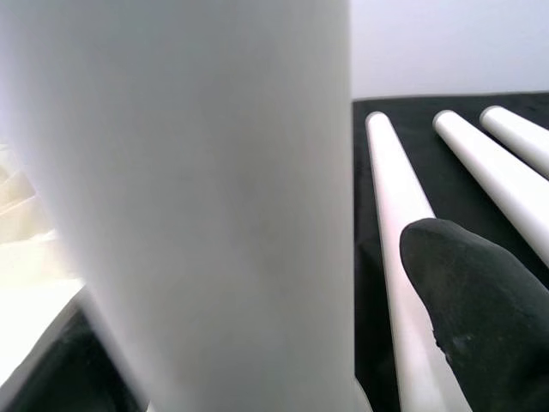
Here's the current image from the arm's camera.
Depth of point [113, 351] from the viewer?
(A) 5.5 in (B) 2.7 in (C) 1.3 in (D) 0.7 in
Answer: B
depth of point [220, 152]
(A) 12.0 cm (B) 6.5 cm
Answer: B
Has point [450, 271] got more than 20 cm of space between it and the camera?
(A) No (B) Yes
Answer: A
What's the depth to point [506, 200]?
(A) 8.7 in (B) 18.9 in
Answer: A
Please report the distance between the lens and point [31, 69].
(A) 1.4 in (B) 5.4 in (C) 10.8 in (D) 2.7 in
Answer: D
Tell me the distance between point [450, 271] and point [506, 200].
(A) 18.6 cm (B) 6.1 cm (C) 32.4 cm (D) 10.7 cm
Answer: A
